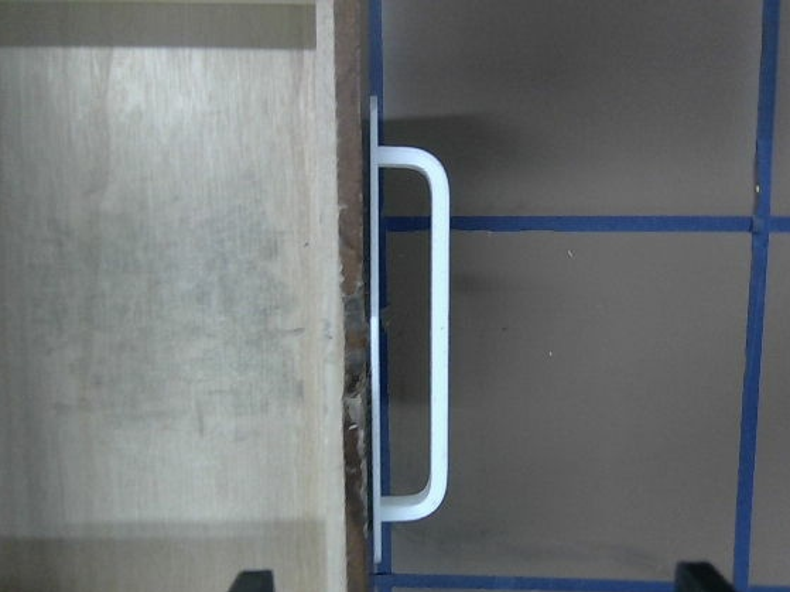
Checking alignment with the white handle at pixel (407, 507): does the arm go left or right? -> Left for the white handle at pixel (407, 507).
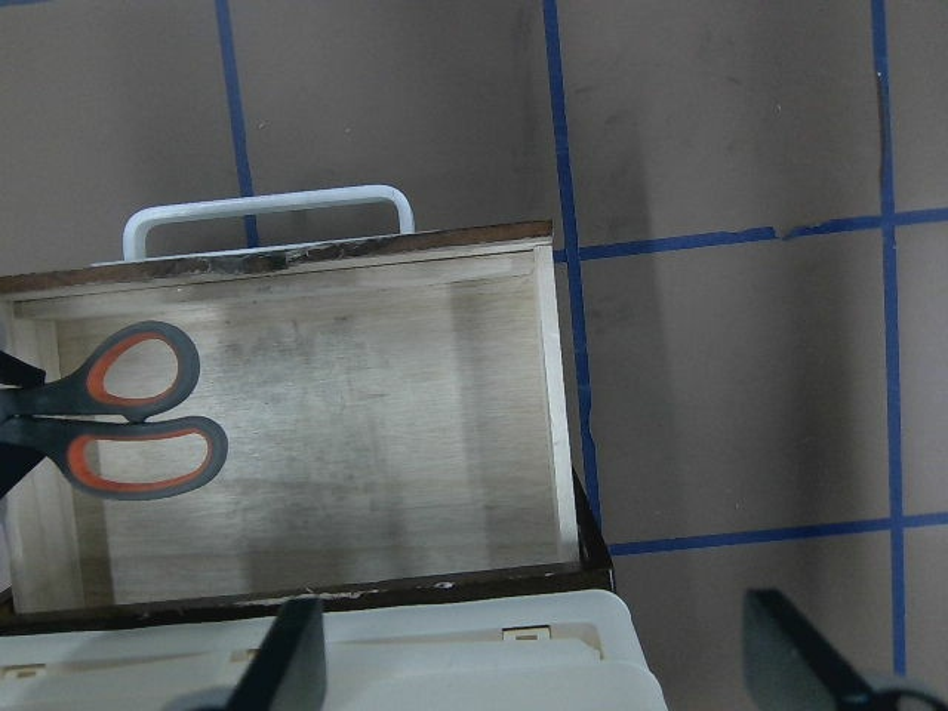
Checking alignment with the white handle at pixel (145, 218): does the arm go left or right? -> Left for the white handle at pixel (145, 218).
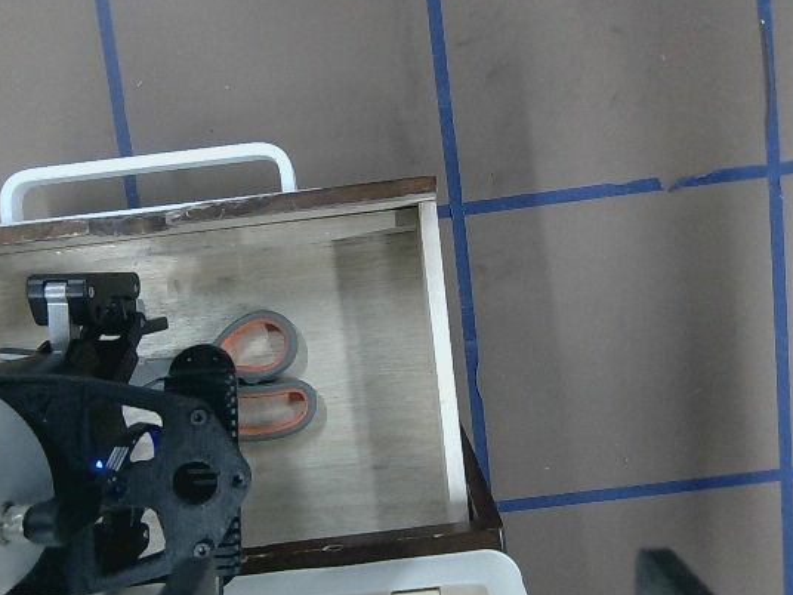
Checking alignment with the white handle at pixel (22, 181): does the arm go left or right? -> Left for the white handle at pixel (22, 181).
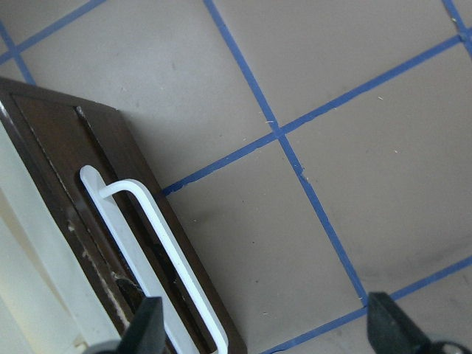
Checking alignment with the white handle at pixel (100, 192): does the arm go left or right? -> Left for the white handle at pixel (100, 192).
